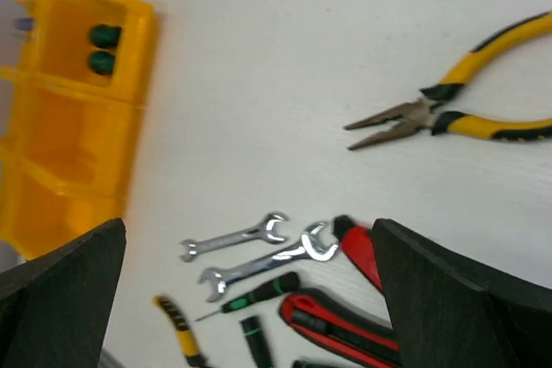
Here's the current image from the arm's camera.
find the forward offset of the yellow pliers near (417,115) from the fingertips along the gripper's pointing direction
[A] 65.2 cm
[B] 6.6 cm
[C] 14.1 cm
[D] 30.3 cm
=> [C] 14.1 cm
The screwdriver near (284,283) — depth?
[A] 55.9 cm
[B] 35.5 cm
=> [B] 35.5 cm
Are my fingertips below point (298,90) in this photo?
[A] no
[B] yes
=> [B] yes
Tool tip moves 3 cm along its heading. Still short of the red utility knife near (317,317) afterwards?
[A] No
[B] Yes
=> [B] Yes
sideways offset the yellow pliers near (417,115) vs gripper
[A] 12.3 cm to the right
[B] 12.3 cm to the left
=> [A] 12.3 cm to the right
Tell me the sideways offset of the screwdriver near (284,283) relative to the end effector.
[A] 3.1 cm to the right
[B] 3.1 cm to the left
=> [A] 3.1 cm to the right
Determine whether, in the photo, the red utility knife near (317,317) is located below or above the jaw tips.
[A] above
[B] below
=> [B] below
